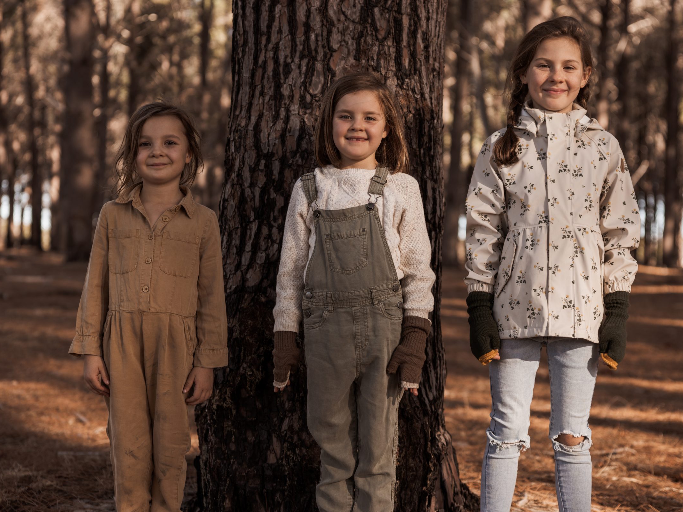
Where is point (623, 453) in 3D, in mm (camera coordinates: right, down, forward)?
(2013, 1406, 4842)

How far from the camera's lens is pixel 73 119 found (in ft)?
56.7

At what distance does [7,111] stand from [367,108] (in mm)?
29612

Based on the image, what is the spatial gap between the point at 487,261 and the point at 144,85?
31.4 meters

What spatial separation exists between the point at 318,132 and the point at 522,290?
41.0 inches

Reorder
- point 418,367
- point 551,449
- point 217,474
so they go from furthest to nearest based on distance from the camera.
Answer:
point 551,449 > point 217,474 > point 418,367

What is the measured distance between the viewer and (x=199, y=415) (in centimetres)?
334

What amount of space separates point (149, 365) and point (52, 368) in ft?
16.9

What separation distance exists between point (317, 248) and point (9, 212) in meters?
37.3

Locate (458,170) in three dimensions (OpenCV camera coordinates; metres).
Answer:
(3.24, -2.35, 18.76)

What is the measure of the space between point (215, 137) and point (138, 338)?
2934 centimetres

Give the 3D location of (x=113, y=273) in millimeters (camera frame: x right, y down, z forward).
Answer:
(-927, 70, 2751)

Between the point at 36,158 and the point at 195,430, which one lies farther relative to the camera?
the point at 36,158

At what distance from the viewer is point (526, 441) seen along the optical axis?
2.77 meters

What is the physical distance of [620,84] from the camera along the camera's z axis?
65.8 feet

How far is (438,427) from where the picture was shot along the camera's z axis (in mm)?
3263

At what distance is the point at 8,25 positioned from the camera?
2724 centimetres

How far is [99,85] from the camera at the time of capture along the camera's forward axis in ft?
91.2

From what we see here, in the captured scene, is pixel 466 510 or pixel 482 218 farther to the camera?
pixel 466 510

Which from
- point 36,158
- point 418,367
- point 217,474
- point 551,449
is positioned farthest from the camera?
point 36,158

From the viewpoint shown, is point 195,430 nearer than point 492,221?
No

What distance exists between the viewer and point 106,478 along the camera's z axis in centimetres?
404

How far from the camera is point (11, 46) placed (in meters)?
29.6
